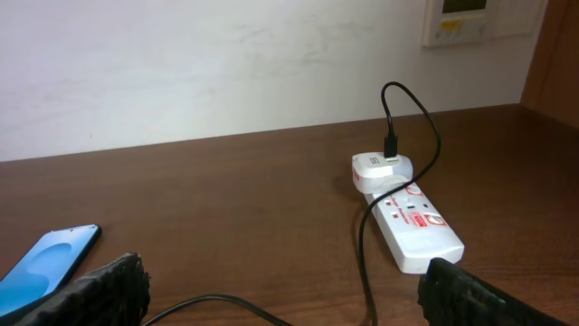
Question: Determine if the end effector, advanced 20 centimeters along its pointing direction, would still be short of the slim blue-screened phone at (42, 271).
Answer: no

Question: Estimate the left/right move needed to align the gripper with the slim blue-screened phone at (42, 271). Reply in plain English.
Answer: In the left-right direction, the slim blue-screened phone at (42, 271) is displaced from the claw by 27.1 centimeters to the left.

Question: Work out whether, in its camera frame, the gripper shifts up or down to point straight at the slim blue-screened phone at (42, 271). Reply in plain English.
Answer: In the wrist camera frame, the gripper points at the slim blue-screened phone at (42, 271) by going down.

